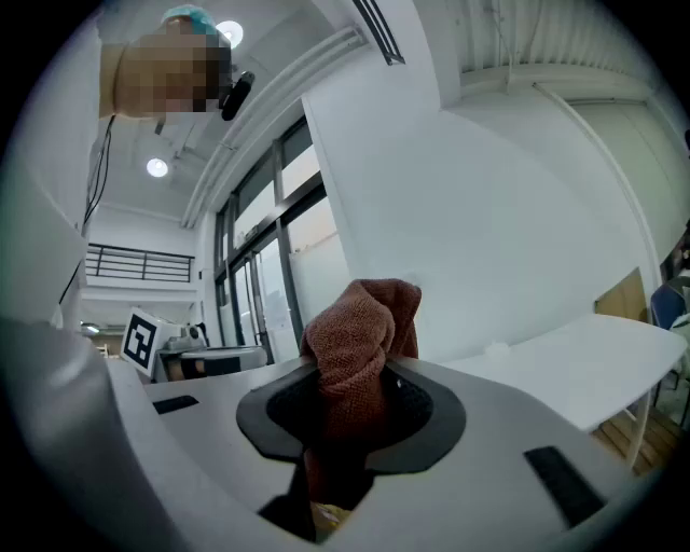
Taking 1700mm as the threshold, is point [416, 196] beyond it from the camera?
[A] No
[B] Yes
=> [A] No
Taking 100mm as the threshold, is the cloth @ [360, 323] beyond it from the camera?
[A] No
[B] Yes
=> [A] No
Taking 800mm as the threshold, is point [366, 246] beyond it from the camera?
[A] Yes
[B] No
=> [A] Yes
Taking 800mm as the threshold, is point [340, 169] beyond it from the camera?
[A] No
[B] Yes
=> [B] Yes
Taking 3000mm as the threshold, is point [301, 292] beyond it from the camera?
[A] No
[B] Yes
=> [A] No
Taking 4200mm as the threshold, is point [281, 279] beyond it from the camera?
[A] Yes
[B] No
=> [B] No
